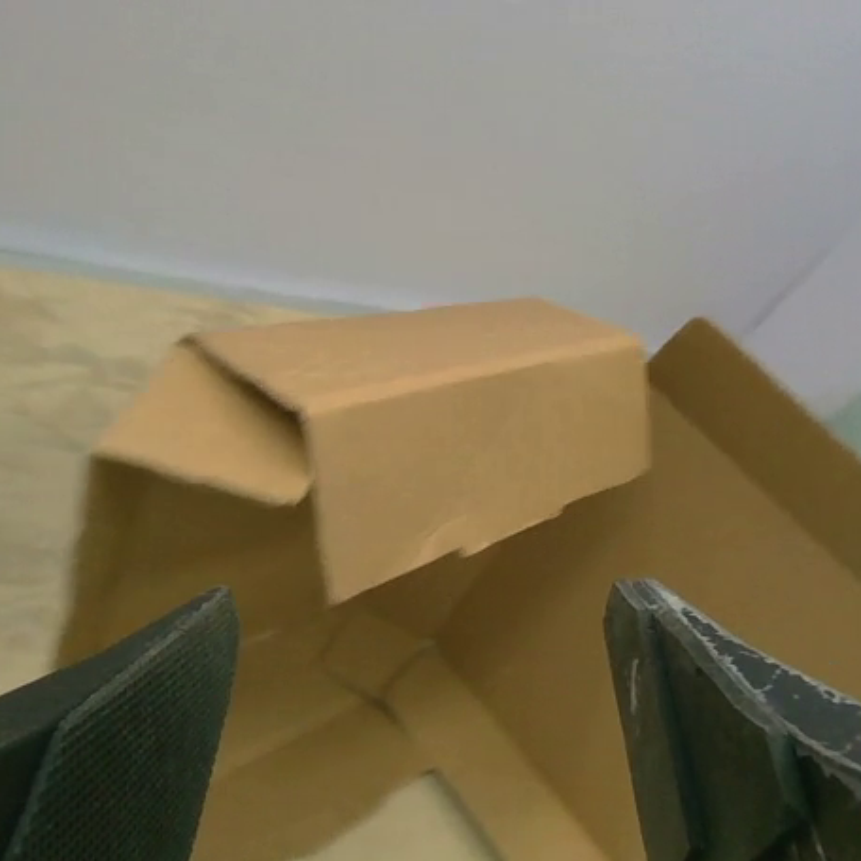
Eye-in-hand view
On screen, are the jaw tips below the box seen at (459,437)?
Yes.
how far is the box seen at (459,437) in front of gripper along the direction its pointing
Close to 105mm.
